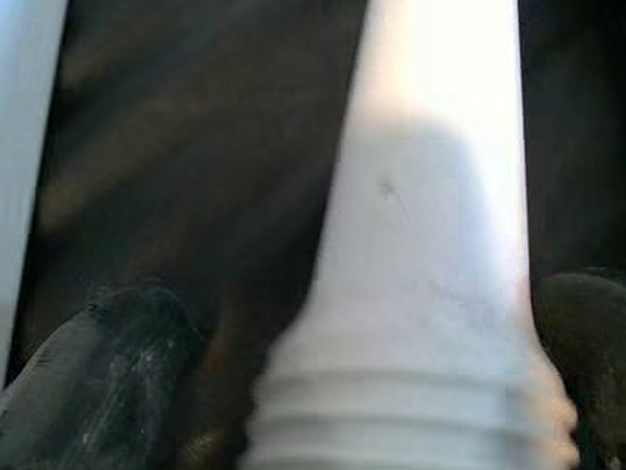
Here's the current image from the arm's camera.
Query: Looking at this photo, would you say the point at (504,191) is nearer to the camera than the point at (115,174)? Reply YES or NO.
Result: YES
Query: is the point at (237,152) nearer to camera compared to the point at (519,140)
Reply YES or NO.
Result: NO
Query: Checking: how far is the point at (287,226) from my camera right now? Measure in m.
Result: 0.12
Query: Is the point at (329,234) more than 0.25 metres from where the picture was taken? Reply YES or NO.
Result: NO
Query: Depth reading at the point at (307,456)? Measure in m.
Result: 0.07
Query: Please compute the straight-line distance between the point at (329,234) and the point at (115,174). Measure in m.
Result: 0.06
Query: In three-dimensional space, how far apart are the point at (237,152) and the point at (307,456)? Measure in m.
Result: 0.08
